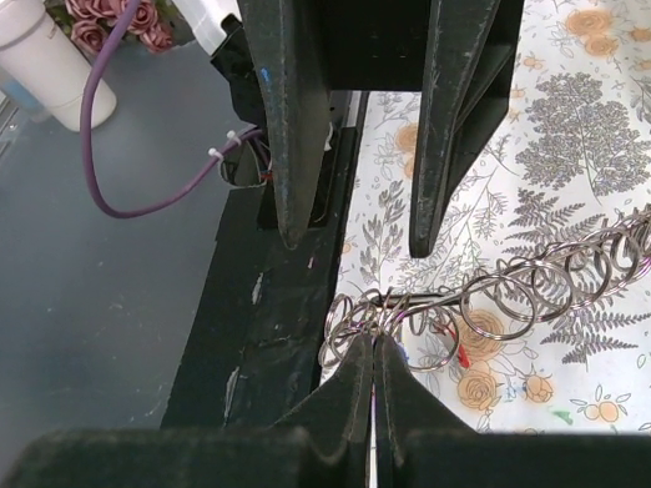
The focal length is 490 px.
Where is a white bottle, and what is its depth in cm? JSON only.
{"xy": [20, 36], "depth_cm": 52.5}
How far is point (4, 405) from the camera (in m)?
0.433
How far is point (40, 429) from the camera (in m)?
0.408
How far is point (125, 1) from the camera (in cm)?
62.9
